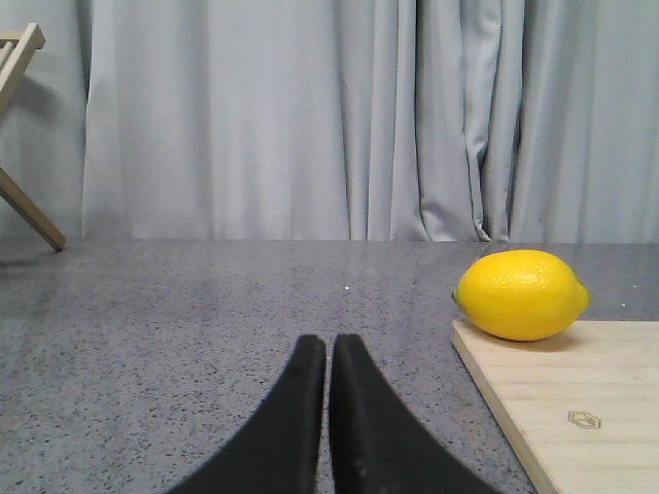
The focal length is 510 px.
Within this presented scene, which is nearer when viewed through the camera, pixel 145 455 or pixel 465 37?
pixel 145 455

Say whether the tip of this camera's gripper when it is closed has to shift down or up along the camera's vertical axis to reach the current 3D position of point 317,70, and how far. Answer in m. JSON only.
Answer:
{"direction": "up", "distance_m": 0.239}

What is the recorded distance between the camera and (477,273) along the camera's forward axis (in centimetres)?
37.6

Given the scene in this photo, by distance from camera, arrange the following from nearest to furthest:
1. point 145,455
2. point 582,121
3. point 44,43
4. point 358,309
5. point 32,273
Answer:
point 145,455 → point 358,309 → point 32,273 → point 44,43 → point 582,121

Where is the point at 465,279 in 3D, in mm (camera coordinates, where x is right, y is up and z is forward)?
(102, -40, 382)

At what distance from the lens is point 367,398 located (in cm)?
8.5

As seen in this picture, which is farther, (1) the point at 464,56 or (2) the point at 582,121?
(2) the point at 582,121

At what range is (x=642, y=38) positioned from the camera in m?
0.713

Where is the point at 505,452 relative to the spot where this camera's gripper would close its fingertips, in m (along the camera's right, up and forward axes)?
(0.097, -0.092, 0.168)

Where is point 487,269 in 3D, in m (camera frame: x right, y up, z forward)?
(0.115, -0.031, 0.372)

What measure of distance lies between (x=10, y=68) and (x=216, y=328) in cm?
37.4

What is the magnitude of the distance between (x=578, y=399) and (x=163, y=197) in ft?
1.871

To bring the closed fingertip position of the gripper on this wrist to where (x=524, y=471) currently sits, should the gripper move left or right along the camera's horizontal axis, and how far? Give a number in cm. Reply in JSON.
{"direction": "right", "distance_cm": 10.3}

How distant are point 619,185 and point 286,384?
0.801m

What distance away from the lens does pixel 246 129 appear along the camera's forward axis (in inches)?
28.18

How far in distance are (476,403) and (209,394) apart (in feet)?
0.570

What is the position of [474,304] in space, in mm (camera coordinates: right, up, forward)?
(105, -57, 370)

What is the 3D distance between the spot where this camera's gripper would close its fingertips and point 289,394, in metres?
0.032

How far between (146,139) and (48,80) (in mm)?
137

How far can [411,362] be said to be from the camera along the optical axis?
1.253 ft

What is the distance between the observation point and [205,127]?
708 mm

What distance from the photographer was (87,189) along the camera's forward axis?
0.691m

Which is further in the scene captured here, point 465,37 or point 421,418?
point 465,37

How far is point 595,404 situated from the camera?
11.81 inches

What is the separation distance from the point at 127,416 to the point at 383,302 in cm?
26.1

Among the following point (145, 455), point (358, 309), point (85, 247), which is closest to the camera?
point (145, 455)

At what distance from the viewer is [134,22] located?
2.094ft
